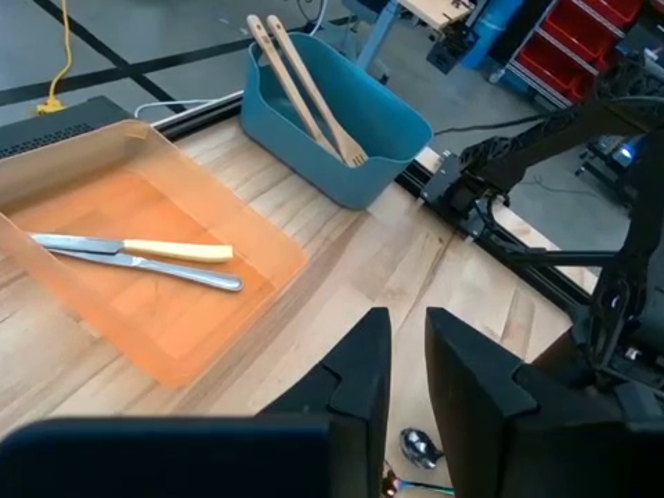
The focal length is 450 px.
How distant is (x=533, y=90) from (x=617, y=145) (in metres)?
0.924

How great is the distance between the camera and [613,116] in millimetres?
449

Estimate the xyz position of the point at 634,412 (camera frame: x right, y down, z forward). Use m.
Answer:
(0.219, 0.119, 0.303)

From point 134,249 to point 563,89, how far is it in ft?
14.430

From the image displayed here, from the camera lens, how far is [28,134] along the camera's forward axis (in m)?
0.739

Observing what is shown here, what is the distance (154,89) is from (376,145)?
1.618 metres

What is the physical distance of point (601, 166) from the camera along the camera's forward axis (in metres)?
3.838

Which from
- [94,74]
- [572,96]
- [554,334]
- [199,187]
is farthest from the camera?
[572,96]

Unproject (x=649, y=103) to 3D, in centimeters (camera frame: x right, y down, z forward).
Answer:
(29.5, -13.6, 39.1)

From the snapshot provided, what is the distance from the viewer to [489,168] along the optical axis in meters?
0.674

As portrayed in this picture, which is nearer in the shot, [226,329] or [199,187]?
[226,329]

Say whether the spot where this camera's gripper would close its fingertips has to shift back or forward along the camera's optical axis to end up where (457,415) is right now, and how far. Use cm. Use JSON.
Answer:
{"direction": "back", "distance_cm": 2.9}

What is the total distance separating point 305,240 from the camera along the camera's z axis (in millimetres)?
603

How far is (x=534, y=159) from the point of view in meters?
0.610

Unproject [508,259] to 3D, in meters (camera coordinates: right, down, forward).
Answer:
(0.309, 0.018, 0.760)

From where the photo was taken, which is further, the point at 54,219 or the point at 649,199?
the point at 54,219

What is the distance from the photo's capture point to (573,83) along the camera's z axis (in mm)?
3872

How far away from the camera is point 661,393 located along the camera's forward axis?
32.2cm

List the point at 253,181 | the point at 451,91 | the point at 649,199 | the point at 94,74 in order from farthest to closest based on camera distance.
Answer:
the point at 451,91, the point at 94,74, the point at 253,181, the point at 649,199

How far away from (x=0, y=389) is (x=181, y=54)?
7.427 feet

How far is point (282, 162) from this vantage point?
685 millimetres

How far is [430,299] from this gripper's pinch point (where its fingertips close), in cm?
54.0

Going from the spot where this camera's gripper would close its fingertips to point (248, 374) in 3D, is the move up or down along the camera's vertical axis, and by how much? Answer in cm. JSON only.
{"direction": "down", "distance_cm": 10.4}

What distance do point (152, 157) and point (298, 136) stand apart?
0.641ft

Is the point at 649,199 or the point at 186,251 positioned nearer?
the point at 649,199

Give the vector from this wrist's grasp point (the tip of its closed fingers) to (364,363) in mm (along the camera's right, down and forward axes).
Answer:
(-14, -1, -33)

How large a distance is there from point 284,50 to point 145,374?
1.591 feet
